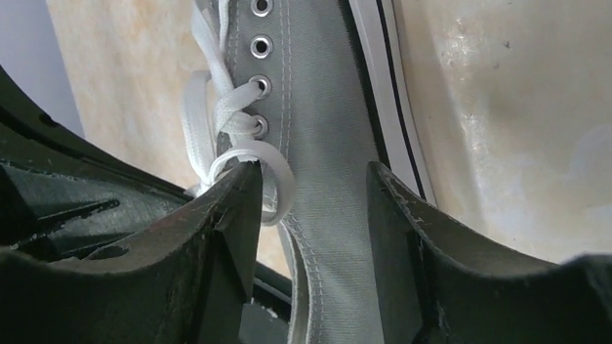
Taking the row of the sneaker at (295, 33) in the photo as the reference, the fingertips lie below it.
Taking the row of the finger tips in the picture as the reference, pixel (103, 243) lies below it.
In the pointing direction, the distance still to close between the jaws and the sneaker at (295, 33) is 4.8cm.
